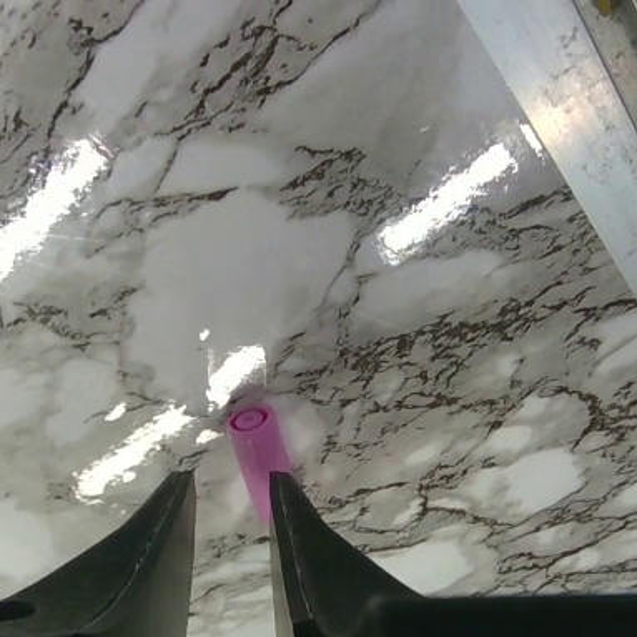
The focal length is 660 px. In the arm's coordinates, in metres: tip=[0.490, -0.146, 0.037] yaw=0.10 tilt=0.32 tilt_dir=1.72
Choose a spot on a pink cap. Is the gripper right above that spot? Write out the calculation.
Pink cap: at (255, 431)
Going straight down, the gripper lands at: (233, 445)
Gap right in the image ≈ 0.005 m
Gap up in the image ≈ 0.004 m
Image right, in the arm's axes = (cos(yaw), sin(yaw)) = (cos(0.10), sin(0.10)) = (0.995, 0.100)
Image up, in the arm's axes = (-sin(yaw), cos(yaw)) = (-0.100, 0.995)
Move = gap right × image right + gap up × image up = 0.005 × (0.995, 0.100) + 0.004 × (-0.100, 0.995) = (0.005, 0.004) m
Goal = tip + move = (0.490, -0.146) + (0.005, 0.004) = (0.495, -0.142) m
Distance to move = √(0.005² + 0.004²) = 0.006 m
Lined up (within 0.02 m)? 0.006 < 0.02, so yes
